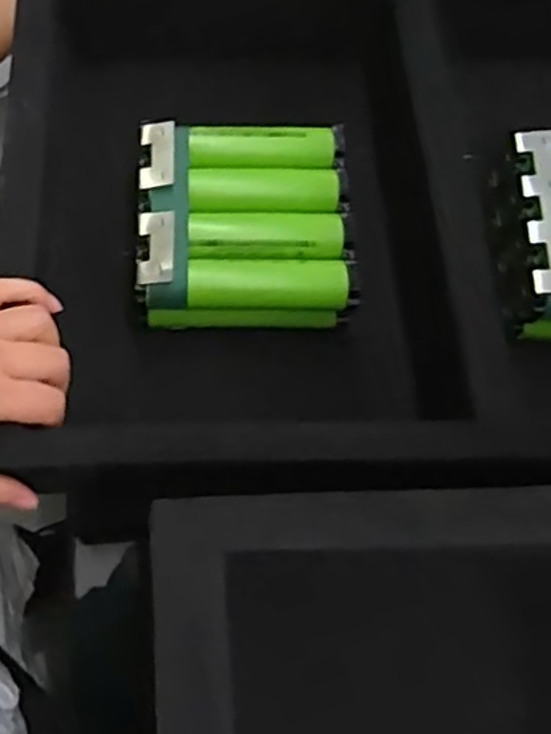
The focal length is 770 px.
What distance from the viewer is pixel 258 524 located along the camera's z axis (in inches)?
11.81

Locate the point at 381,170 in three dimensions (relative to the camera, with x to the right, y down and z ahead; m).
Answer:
(0.082, -0.158, 0.614)

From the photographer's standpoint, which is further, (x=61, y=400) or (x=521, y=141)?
(x=521, y=141)

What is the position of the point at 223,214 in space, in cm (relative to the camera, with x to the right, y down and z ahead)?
(-3.6, -10.4, 51.0)

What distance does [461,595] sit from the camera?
16.70 inches

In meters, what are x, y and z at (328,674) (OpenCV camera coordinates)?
(0.022, 0.146, 0.411)

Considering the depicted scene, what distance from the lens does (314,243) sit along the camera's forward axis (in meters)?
0.51

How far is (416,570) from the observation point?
0.43 m

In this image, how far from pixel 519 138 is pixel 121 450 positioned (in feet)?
1.14

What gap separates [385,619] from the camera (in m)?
0.42

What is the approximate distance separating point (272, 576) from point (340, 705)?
66mm

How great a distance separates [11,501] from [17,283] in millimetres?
119

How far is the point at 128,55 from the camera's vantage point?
0.57m

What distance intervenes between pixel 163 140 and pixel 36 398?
0.673 feet

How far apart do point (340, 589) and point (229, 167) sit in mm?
272

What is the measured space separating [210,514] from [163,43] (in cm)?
40.9

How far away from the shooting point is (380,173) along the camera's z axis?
0.61m

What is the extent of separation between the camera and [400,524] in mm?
307

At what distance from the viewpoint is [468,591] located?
42.5 centimetres
